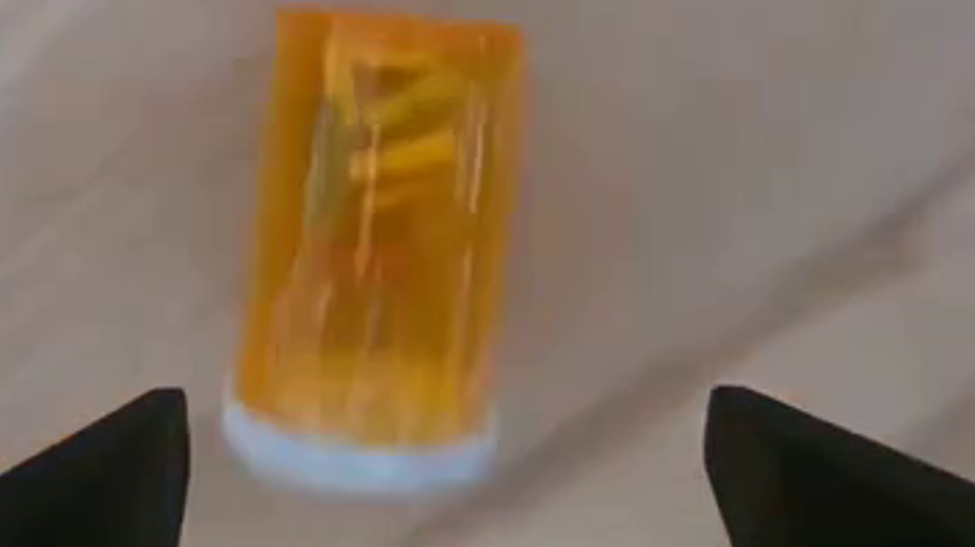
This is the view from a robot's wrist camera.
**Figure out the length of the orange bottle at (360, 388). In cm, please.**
Somewhere around 7.4 cm.

